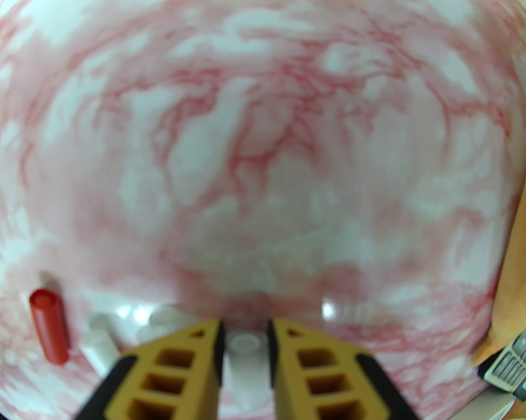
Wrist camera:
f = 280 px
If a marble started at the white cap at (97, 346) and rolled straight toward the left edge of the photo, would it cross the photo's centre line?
No.
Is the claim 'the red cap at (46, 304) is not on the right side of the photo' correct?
Yes.
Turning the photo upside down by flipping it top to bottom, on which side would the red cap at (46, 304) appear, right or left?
Left.
